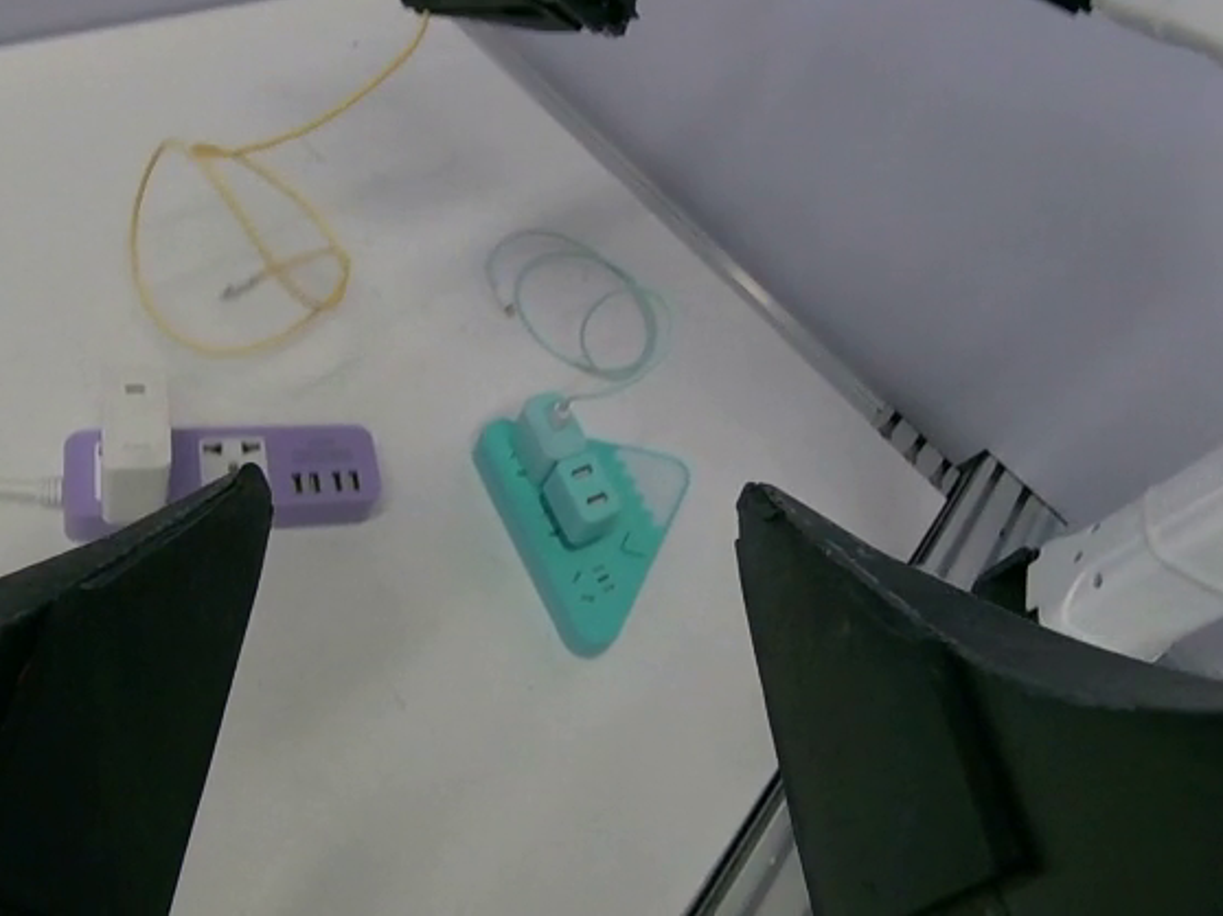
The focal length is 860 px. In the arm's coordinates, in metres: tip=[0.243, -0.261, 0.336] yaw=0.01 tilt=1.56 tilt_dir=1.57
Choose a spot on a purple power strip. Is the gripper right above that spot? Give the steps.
Purple power strip: pixel (323, 467)
Going straight down, the gripper lands at: (249, 847)
Offset right in the image ≈ -0.003 m
Offset up in the image ≈ 0.184 m
Image right, in the arm's axes = (cos(yaw), sin(yaw)) = (cos(0.01), sin(0.01)) = (1.000, 0.010)
Image up, in the arm's axes = (-sin(yaw), cos(yaw)) = (-0.010, 1.000)
Move = offset right × image right + offset up × image up = -0.003 × (1.000, 0.010) + 0.184 × (-0.010, 1.000) = (-0.005, 0.184) m
Goal = tip + move = (0.243, -0.261) + (-0.005, 0.184) = (0.238, -0.077) m
Length of the move = √((-0.005)² + 0.184²) = 0.184 m
Lined up (within 0.02 m)? 0.184 ≥ 0.02, so no
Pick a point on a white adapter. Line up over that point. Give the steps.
White adapter: pixel (136, 454)
Going straight down, the gripper lands at: (249, 847)
Offset right in the image ≈ -0.089 m
Offset up in the image ≈ 0.135 m
Image right, in the arm's axes = (cos(yaw), sin(yaw)) = (cos(0.01), sin(0.01)) = (1.000, 0.010)
Image up, in the arm's axes = (-sin(yaw), cos(yaw)) = (-0.010, 1.000)
Move = offset right × image right + offset up × image up = -0.089 × (1.000, 0.010) + 0.135 × (-0.010, 1.000) = (-0.090, 0.134) m
Goal = tip + move = (0.243, -0.261) + (-0.090, 0.134) = (0.153, -0.127) m
Length of the move = √((-0.090)² + 0.134²) = 0.161 m
Lined up to begin with (within 0.02 m)? 0.161 ≥ 0.02, so no
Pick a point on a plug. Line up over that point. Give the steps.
Plug: pixel (579, 494)
Going straight down, the gripper lands at: (249, 847)
Offset right in the image ≈ 0.132 m
Offset up in the image ≈ 0.175 m
Image right, in the arm's axes = (cos(yaw), sin(yaw)) = (cos(0.01), sin(0.01)) = (1.000, 0.010)
Image up, in the arm's axes = (-sin(yaw), cos(yaw)) = (-0.010, 1.000)
Move = offset right × image right + offset up × image up = 0.132 × (1.000, 0.010) + 0.175 × (-0.010, 1.000) = (0.130, 0.176) m
Goal = tip + move = (0.243, -0.261) + (0.130, 0.176) = (0.373, -0.085) m
Length of the move = √(0.130² + 0.176²) = 0.219 m
Lined up to begin with (within 0.02 m)? 0.219 ≥ 0.02, so no
